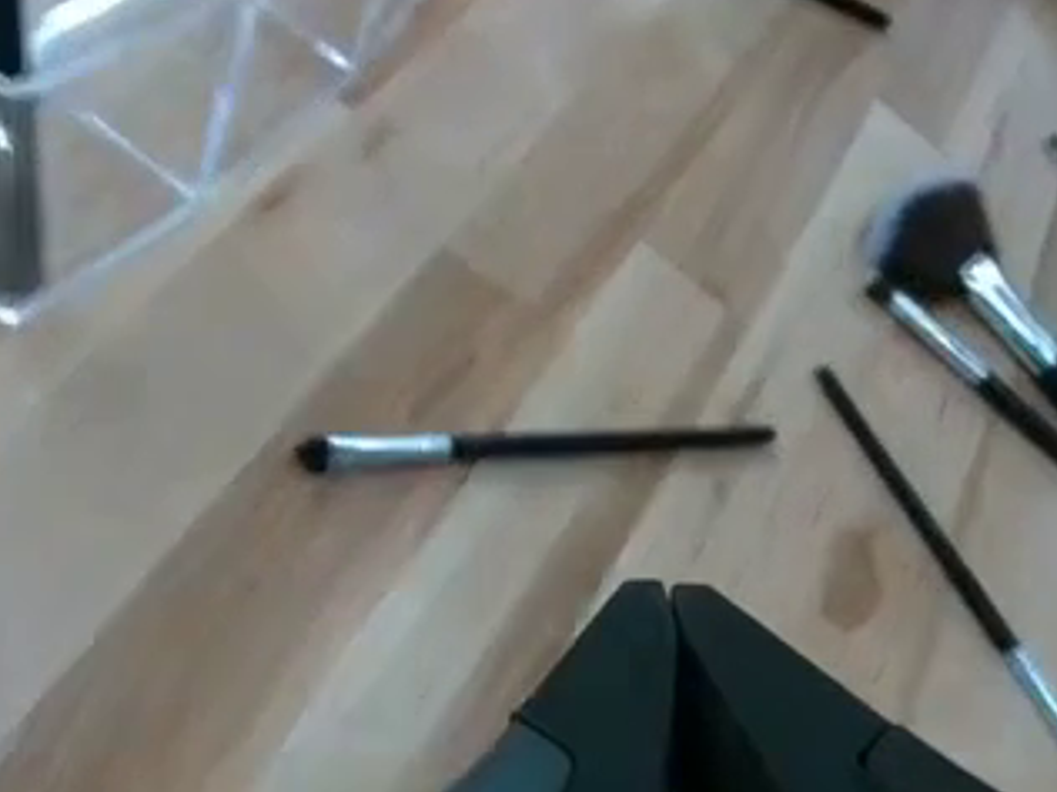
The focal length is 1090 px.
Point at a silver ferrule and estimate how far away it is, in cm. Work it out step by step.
Pixel: (995, 299)
Endpoints: (967, 262), (1049, 368)
Apparent span = √((1049 − 967)² + (368 − 262)²) = 134 px
True span ≈ 4.7 cm
Depth = focal length × true span ÷ apparent span = 1090 × 4.7 ÷ 134 = 38.2 cm
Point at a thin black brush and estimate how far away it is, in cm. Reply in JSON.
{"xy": [326, 456], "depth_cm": 25.6}
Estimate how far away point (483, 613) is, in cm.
26.1
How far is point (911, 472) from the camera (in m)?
0.343
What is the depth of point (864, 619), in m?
0.310
